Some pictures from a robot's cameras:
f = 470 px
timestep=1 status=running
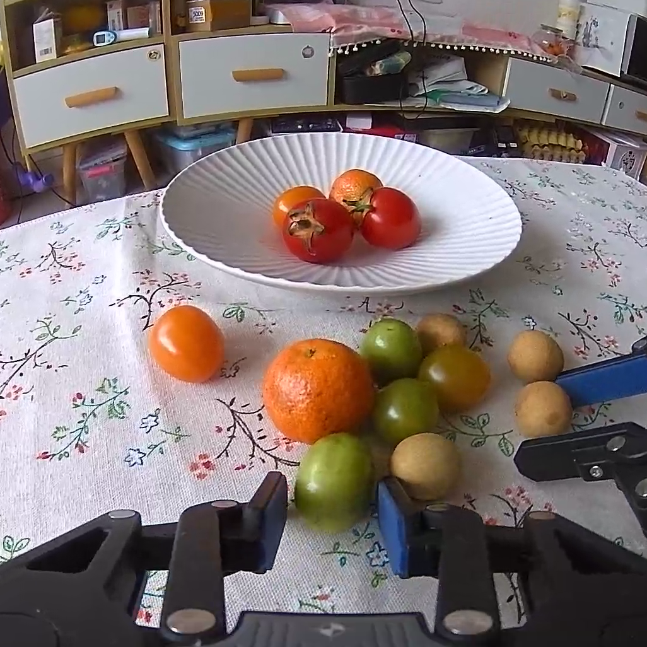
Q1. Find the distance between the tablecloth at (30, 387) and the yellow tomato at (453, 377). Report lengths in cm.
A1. 19.5 centimetres

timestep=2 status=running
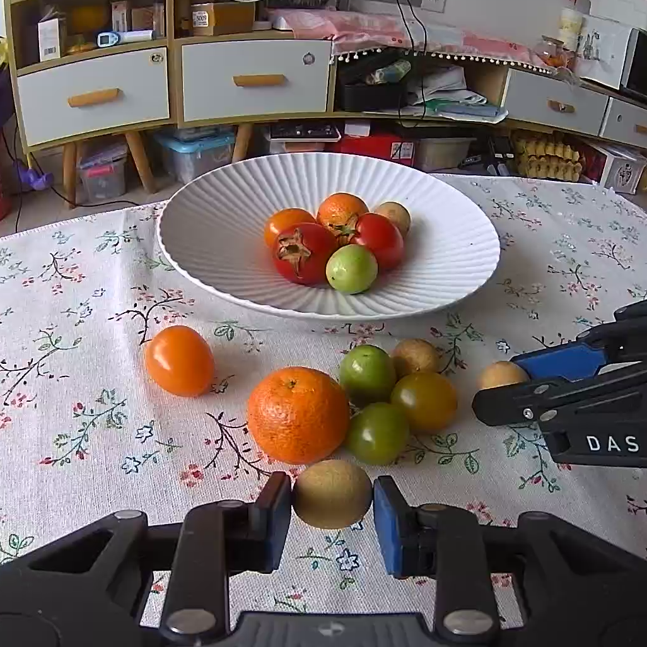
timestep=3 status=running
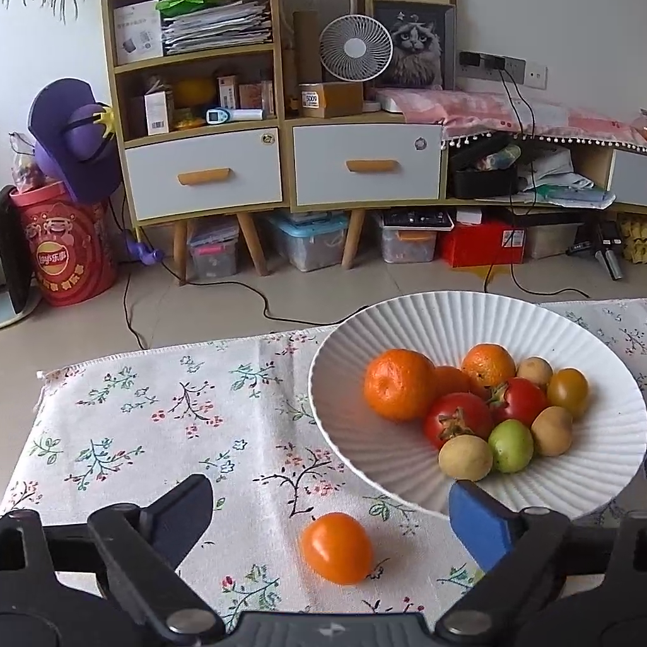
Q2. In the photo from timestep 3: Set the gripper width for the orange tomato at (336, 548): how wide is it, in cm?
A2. That'd be about 3.2 centimetres.

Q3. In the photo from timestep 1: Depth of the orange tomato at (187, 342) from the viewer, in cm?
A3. 19.0 centimetres from the camera.

